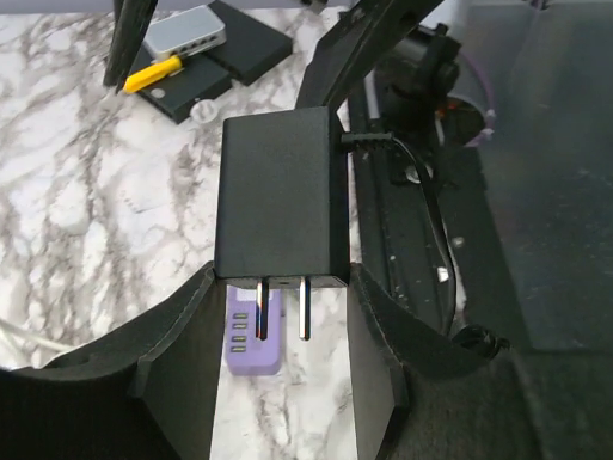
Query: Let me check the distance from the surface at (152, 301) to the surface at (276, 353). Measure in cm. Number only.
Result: 14.7
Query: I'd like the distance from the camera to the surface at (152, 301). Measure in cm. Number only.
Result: 47.7
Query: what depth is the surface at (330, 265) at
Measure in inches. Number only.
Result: 4.7
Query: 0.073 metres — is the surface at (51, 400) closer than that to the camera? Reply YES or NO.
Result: YES
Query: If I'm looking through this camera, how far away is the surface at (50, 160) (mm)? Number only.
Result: 580
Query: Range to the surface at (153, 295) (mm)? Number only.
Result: 481
